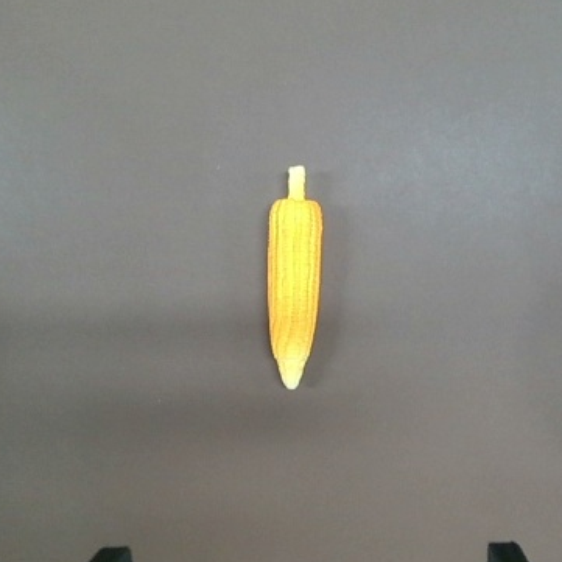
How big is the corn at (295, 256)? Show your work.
Physical size ≈ 20.5 cm
Edge pixels: (295, 167), (295, 388)
Size in the image = 388 - 167 = 221 px
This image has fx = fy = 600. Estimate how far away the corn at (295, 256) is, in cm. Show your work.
Depth = focal length * physical size / size in the image = 600 * 20.5 / 221 = 55.7 cm
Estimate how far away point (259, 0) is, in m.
0.545
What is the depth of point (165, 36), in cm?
55.1
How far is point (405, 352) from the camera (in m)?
0.598
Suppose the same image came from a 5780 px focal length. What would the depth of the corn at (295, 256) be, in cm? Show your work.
Depth = focal length * physical size / size in the image = 5780 * 20.5 / 221 = 536.2 cm
